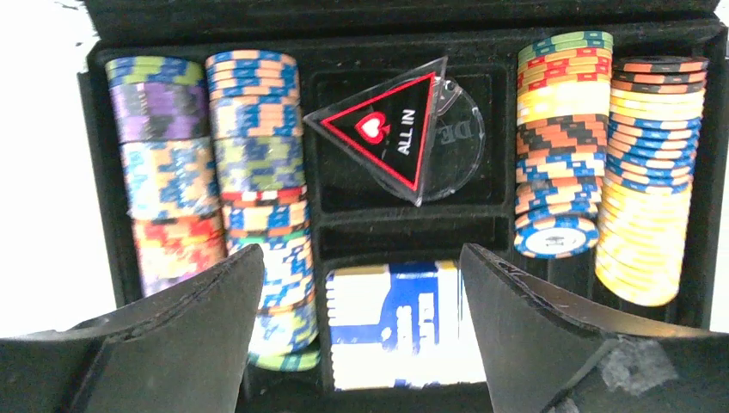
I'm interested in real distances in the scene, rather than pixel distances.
> What is the direct line distance between the spot at pixel (279, 54) and the spot at pixel (660, 207)?
Around 18.6 centimeters, point to point.
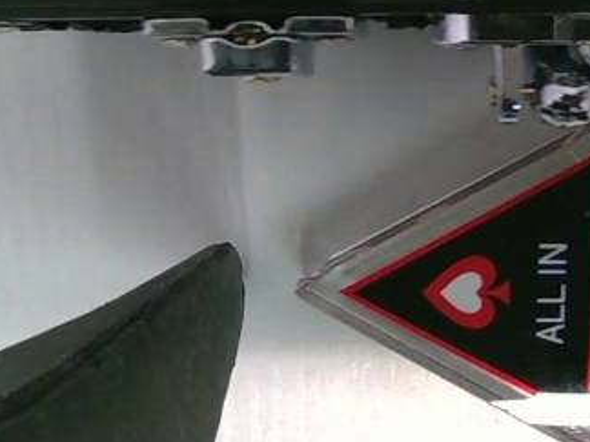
> What is the direct line distance between the spot at pixel (139, 237) and the spot at pixel (365, 215)?
Around 4.4 centimeters, point to point.
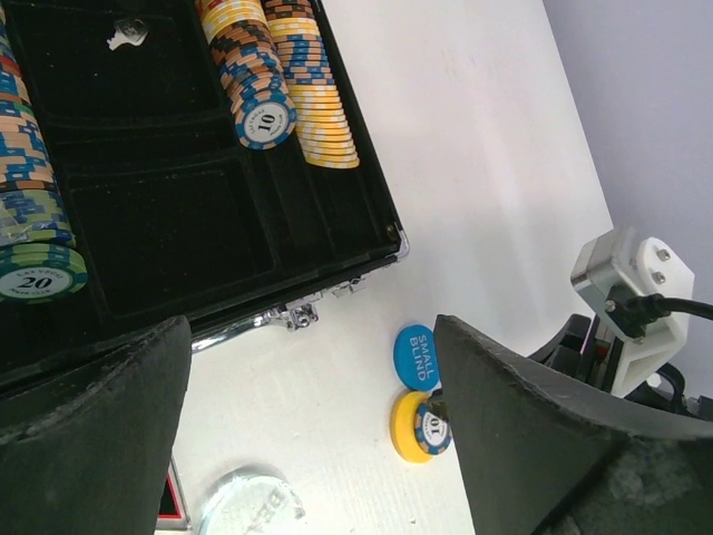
> What is the direct line distance between the spot at pixel (624, 407) and the spot at pixel (511, 387)?
Around 1.9 centimeters, point to point.
